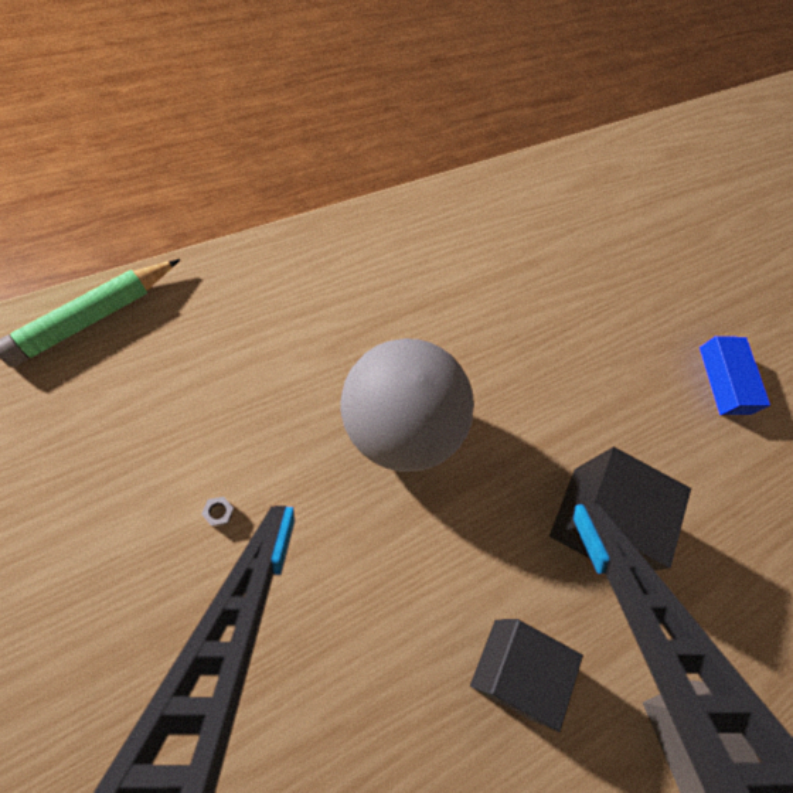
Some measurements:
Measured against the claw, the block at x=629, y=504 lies right.
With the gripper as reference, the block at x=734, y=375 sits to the right.
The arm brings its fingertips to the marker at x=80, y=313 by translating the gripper 0.18 metres left, 0.01 metres up and 0.15 metres forward.
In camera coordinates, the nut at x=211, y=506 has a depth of 0.27 metres.
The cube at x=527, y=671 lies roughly 0.13 metres from the fingertips.
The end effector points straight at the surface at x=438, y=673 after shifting 0.01 metres right and 0.14 metres down.
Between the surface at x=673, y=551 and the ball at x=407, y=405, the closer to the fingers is the ball at x=407, y=405.
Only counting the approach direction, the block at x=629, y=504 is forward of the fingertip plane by 0.09 metres.
